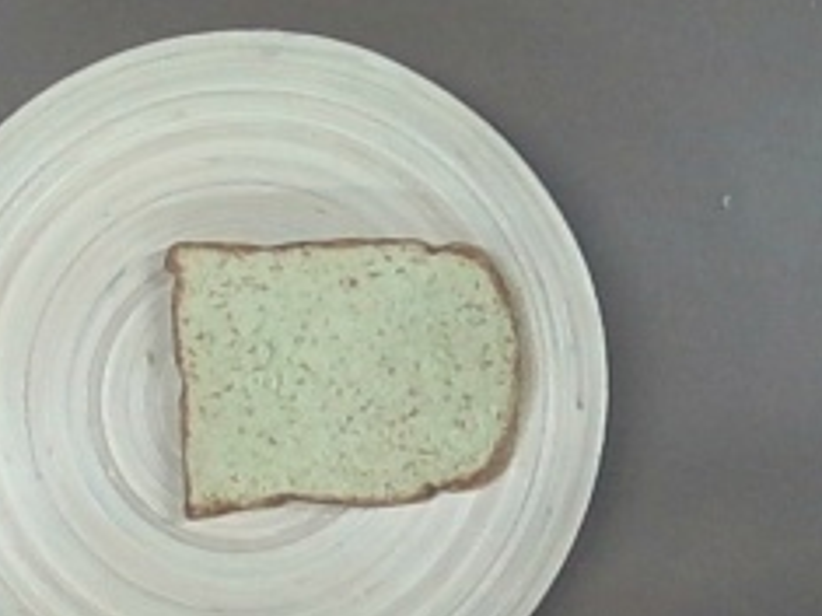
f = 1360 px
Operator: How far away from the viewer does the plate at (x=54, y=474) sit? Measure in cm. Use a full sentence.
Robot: The camera sees the plate at (x=54, y=474) at a depth of 59.2 cm.
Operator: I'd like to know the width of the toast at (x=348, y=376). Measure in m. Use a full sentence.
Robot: Width-wise, the toast at (x=348, y=376) comes in at 0.142 m.
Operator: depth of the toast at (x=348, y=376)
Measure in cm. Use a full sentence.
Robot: The z-distance from the camera to the toast at (x=348, y=376) is 56.5 cm.
